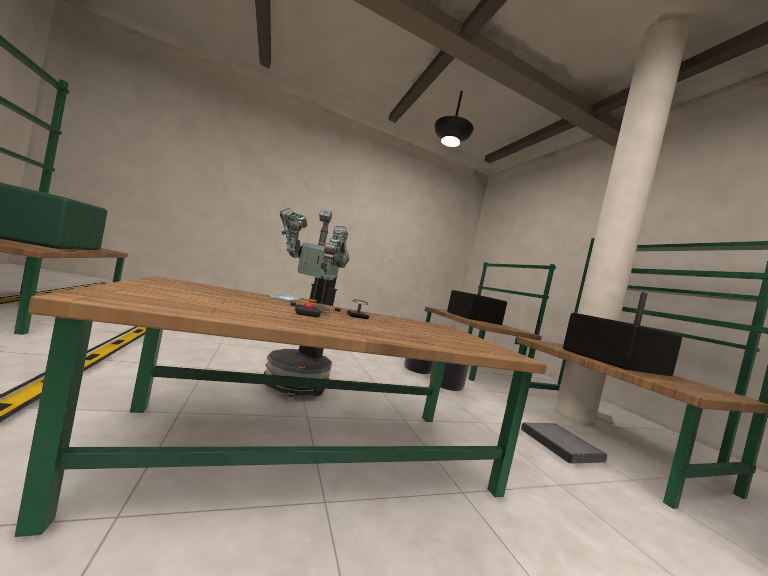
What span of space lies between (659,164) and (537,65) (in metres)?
2.369

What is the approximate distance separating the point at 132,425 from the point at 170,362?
40.53 inches

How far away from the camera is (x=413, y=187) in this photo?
7570mm

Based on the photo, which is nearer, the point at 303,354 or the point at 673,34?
the point at 303,354

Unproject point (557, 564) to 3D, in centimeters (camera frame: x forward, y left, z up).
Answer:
(134.6, -78.6, -125.3)

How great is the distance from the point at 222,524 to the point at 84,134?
7249 millimetres

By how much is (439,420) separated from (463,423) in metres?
0.231

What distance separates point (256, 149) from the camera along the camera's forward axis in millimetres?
6260

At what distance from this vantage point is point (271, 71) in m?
5.705

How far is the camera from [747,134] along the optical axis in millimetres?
3653

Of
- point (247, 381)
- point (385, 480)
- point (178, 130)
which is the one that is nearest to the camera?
point (385, 480)

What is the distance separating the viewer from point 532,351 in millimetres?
4386

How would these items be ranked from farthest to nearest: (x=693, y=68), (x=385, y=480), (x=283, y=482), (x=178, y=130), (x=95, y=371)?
(x=178, y=130), (x=693, y=68), (x=95, y=371), (x=385, y=480), (x=283, y=482)

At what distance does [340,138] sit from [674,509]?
7.508 meters

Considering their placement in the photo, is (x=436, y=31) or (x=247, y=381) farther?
(x=436, y=31)

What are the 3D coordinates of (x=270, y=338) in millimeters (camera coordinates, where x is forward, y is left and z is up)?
(1156, 442, -197)

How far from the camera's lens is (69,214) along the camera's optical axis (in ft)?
9.401

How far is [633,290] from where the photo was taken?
408.8cm

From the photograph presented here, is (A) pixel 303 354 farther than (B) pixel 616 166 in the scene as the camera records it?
No

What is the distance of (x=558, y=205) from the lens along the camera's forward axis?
5.979 m

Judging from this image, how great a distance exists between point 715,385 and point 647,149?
9.399ft

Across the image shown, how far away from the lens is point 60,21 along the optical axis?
16.562ft

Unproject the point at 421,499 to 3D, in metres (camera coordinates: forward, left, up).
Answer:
(1.572, -0.199, -1.120)
